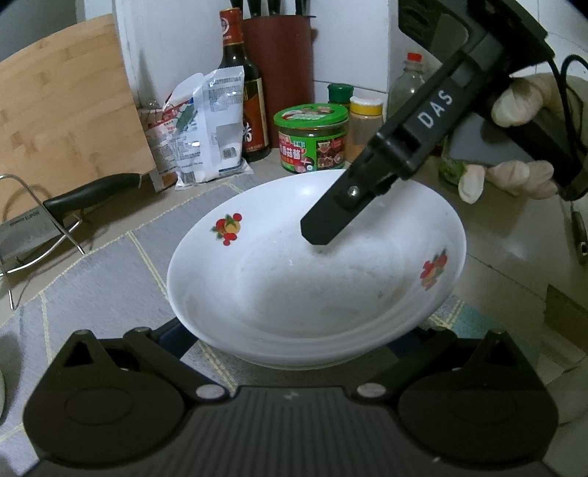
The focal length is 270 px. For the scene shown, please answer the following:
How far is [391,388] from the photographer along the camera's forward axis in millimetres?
60

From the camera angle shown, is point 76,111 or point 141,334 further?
point 76,111

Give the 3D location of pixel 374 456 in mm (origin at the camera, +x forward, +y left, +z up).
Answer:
(38, -16, -40)

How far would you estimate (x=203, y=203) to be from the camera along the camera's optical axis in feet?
1.064

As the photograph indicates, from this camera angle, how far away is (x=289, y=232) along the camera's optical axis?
0.660 feet

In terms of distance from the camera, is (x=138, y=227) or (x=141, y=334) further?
(x=138, y=227)

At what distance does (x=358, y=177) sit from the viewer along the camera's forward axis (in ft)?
0.349

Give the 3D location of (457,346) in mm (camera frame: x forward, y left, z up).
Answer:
(82, -60, -37)

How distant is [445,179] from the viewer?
1.060 feet

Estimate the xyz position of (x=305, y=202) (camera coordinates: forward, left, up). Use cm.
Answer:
(21.6, -1.1, 3.4)

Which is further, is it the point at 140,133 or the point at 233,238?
the point at 140,133

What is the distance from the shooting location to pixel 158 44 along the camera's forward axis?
0.306 meters

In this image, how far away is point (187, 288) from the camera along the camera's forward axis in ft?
0.470

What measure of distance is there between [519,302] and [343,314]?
19.5 centimetres

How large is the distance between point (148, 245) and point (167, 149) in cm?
14.7

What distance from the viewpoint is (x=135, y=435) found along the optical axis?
4.0 cm

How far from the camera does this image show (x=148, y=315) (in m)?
0.208

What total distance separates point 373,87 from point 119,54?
0.367m

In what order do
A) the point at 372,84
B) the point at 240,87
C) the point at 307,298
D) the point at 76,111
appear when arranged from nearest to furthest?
the point at 307,298 < the point at 76,111 < the point at 240,87 < the point at 372,84

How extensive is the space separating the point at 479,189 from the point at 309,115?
0.833ft

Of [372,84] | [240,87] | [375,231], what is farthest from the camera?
[372,84]

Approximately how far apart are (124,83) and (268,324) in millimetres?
335

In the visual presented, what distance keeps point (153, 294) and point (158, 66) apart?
35.2 centimetres
